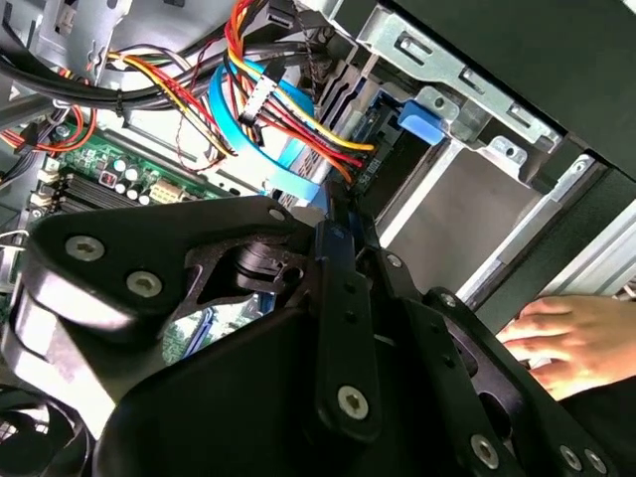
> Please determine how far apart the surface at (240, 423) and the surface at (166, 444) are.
roughly 1.2 centimeters
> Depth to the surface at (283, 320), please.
roughly 8.6 centimeters
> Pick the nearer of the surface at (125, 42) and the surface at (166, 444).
the surface at (166, 444)
